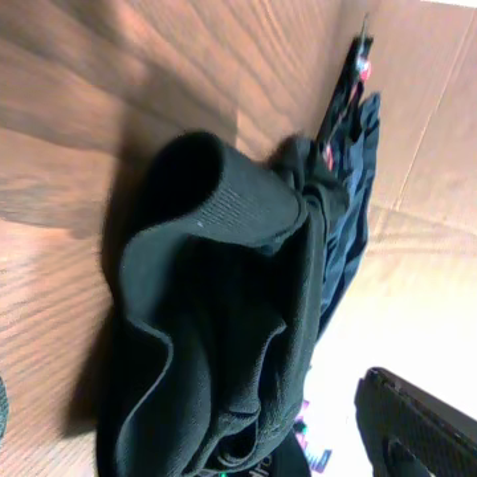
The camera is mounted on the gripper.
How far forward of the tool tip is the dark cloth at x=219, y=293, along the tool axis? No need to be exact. Roughly 7 cm.
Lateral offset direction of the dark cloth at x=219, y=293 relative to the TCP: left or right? Looks like right.
